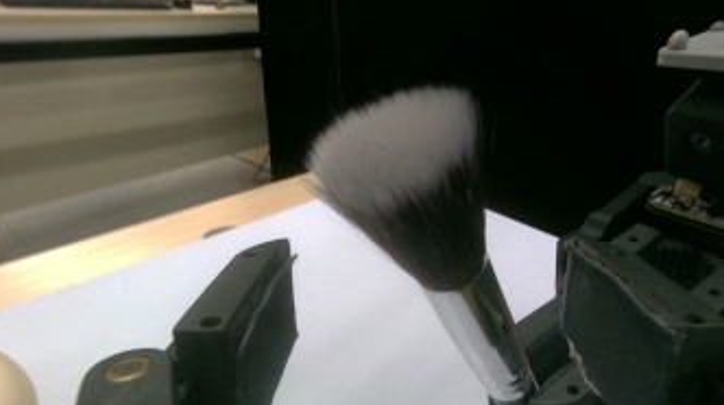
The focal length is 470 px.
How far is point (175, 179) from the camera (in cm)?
191.5
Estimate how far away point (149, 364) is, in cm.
6.4
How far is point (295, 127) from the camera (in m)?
1.44
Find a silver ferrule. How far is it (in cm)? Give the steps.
Pixel: (472, 310)
Endpoints: (460, 350), (513, 325)
Size in the image = √((513 - 460)² + (350 - 325)²) = 59 px
Real size ≈ 1.2 cm
Distance = focal length · real size / size in the image = 470 · 1.2 / 59 = 9.6 cm
